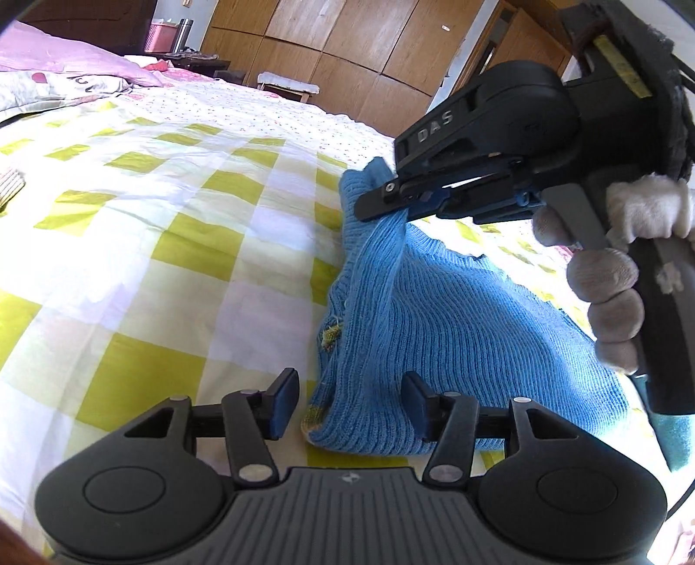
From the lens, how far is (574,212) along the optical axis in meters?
0.11

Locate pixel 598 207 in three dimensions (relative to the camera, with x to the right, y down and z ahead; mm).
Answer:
(103, -39, 101)

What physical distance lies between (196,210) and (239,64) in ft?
7.33

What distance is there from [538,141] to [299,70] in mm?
2276

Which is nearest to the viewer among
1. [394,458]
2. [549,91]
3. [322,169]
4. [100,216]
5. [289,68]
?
[549,91]

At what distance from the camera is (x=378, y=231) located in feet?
0.60

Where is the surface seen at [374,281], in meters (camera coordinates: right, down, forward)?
(0.013, -0.011, 0.172)

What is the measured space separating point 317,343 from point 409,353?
0.176 ft

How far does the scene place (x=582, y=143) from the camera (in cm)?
9.1

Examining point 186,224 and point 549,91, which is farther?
point 186,224

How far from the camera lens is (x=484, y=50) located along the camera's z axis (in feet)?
6.68

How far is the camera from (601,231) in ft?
0.33

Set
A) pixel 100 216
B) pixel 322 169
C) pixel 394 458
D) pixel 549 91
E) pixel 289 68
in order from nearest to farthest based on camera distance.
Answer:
pixel 549 91 → pixel 394 458 → pixel 100 216 → pixel 322 169 → pixel 289 68

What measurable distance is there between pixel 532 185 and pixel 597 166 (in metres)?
0.03

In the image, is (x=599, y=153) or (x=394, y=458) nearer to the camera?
(x=599, y=153)

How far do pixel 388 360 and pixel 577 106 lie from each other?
151 mm

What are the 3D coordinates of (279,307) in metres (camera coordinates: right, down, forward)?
(-0.044, 0.004, 0.200)

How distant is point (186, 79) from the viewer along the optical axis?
2.698 ft

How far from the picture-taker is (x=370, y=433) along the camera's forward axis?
0.450ft

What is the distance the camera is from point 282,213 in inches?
11.23

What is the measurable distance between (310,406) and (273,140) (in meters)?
0.47

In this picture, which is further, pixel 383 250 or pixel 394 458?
pixel 383 250

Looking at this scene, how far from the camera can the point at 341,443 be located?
132 millimetres
